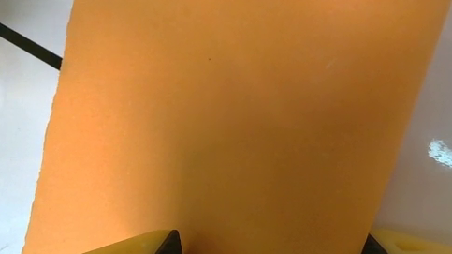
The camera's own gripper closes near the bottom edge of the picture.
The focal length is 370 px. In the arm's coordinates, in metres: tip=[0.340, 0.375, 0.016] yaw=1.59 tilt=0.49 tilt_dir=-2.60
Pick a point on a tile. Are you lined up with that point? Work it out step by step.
Tile: pixel (8, 87)
Where the gripper would land: (268, 247)
Gap right in the picture ≈ -0.085 m
Gap up in the picture ≈ 0.042 m
Picture right, in the arm's axes = (cos(yaw), sin(yaw)) = (cos(1.59), sin(1.59)) = (-0.019, 1.000)
Picture up, in the arm's axes = (-sin(yaw), cos(yaw)) = (-1.000, -0.019)
Move = gap right × picture right + gap up × picture up = -0.085 × (-0.019, 1.000) + 0.042 × (-1.000, -0.019) = (-0.040, -0.086) m
Goal = tip + move = (0.340, 0.375) + (-0.040, -0.086) = (0.300, 0.289) m
Length of the move = √((-0.040)² + (-0.086)²) = 0.095 m
Lined up (within 0.02 m)? 0.095 ≥ 0.02, so no
